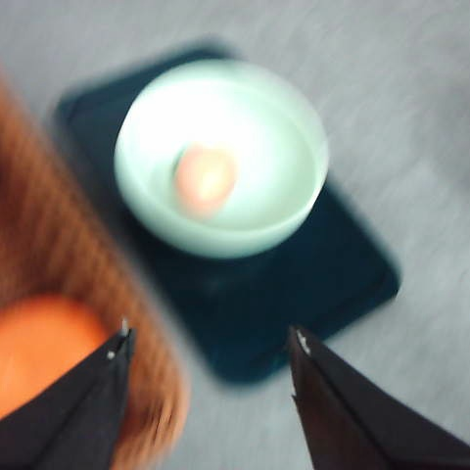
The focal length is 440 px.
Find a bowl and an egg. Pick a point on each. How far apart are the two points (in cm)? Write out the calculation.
Bowl: pixel (229, 105), depth ~ 34.4 cm
Egg: pixel (206, 175), depth ~ 33.4 cm
Gap across the image ~ 5.9 cm
Depth gap = 34.4 - 33.4 = 1.0 cm
Straight-line distance = sqrt(gap across the image**2 + depth gap**2) = sqrt(5.9**2 + 1.0**2) = 6.0 cm
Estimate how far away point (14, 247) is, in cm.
29.9
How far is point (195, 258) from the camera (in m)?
0.323
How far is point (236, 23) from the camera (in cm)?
41.5
